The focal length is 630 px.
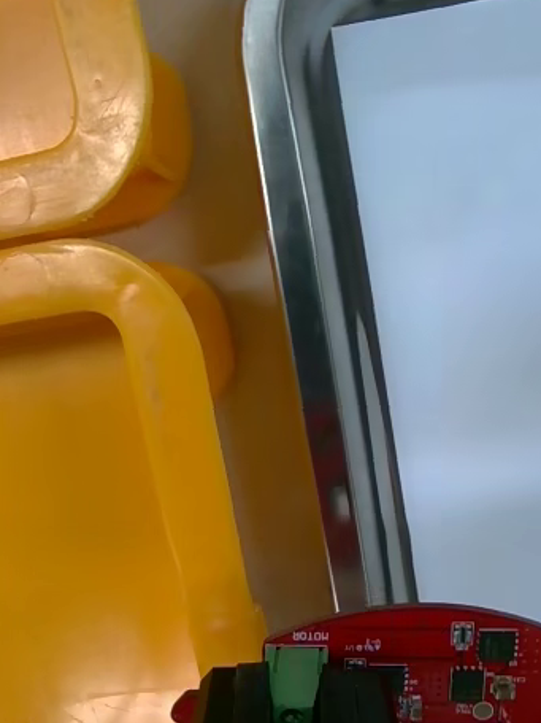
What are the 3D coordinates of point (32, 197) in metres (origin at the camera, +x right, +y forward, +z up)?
(-0.048, 0.129, 0.033)

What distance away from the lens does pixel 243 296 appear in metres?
0.197

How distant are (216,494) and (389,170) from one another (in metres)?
0.107

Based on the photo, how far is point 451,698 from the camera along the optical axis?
107mm

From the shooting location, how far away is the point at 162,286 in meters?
0.131

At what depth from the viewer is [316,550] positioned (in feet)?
0.683

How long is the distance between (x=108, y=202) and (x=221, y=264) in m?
0.070

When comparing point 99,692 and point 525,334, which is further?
point 99,692

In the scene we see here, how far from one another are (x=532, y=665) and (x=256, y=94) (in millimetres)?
139

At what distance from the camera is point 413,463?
19.6 centimetres

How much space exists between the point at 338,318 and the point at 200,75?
0.268ft

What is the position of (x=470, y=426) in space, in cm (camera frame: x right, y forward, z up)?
(6.3, 19.2, -2.1)

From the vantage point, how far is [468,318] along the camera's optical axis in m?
0.187

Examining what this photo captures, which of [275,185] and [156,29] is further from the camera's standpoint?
[156,29]

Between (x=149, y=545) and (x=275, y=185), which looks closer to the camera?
(x=275, y=185)

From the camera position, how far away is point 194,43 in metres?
0.185

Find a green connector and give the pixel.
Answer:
[294, 672]

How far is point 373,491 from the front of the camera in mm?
191
